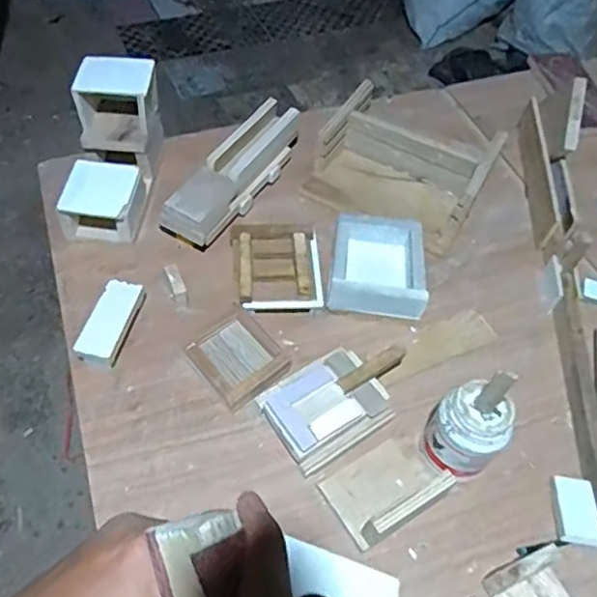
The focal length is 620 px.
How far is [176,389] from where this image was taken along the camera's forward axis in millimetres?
804

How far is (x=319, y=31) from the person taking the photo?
256.8 centimetres

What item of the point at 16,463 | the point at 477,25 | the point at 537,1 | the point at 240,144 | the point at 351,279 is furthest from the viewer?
the point at 477,25

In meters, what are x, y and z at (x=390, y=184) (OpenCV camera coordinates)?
(0.157, -0.195, 1.061)

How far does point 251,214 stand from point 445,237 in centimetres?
30.9

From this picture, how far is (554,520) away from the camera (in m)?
0.750

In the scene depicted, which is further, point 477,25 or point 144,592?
point 477,25

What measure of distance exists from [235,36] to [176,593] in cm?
252.0

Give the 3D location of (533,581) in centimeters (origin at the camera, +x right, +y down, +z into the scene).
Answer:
(25.3, 30.5, 71.0)

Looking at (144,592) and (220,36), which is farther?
(220,36)

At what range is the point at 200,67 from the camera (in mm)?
2341

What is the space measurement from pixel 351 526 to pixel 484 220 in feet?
1.910

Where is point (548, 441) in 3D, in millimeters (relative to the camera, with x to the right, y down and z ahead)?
(310, 178, 809)

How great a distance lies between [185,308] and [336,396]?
252 millimetres

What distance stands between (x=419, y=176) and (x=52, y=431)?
104.9 cm

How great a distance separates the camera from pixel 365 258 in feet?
2.966

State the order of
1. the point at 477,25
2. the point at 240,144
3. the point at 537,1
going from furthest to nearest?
the point at 477,25, the point at 537,1, the point at 240,144

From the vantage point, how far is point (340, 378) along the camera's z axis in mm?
791

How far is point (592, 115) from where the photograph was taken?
3.740ft

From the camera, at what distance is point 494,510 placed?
2.477ft

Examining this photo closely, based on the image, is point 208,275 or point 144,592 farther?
point 208,275

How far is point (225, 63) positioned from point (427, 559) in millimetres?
2114

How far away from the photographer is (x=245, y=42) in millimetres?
2450
